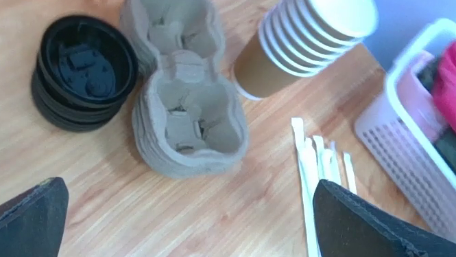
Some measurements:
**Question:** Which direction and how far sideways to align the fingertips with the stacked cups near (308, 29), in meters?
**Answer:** right: 0.115 meters

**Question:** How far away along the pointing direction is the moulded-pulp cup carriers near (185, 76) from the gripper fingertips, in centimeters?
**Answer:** 25.1 centimeters

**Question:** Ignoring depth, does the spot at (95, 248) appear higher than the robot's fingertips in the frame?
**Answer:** no

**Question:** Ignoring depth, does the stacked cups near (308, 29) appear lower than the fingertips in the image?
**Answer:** no

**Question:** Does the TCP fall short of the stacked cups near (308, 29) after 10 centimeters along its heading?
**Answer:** yes

